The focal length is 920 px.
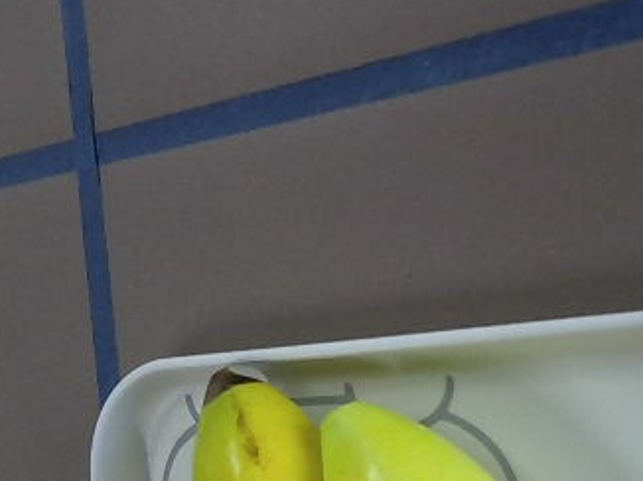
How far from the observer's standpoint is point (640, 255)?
0.626ft

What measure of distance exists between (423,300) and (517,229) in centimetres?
3.0

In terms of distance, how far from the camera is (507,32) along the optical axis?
20.8cm

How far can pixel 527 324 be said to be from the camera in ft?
0.649

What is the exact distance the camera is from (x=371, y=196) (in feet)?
0.755

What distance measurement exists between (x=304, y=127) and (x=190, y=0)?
0.179 feet

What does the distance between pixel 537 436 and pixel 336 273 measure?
67mm

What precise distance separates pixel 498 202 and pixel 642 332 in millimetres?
45

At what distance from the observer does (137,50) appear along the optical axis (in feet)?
0.908

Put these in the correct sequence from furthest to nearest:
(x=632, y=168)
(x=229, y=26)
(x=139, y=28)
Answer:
1. (x=139, y=28)
2. (x=229, y=26)
3. (x=632, y=168)

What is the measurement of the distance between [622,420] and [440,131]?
3.11 inches

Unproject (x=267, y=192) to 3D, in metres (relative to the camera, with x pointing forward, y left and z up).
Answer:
(0.250, 0.014, 0.013)

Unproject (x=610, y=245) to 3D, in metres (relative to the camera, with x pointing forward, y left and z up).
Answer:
(0.194, -0.063, -0.001)

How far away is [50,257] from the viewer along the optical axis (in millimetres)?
302

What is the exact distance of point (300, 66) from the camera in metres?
0.242

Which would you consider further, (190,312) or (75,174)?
(75,174)

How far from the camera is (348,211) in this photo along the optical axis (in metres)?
0.234

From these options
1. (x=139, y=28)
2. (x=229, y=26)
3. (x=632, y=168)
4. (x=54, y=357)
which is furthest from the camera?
(x=54, y=357)

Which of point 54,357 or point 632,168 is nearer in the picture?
point 632,168

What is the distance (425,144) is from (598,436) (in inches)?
3.12

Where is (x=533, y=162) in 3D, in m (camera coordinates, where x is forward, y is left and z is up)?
(0.205, -0.048, 0.018)

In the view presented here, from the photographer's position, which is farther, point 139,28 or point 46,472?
point 46,472

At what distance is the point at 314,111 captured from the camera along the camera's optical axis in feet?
0.787
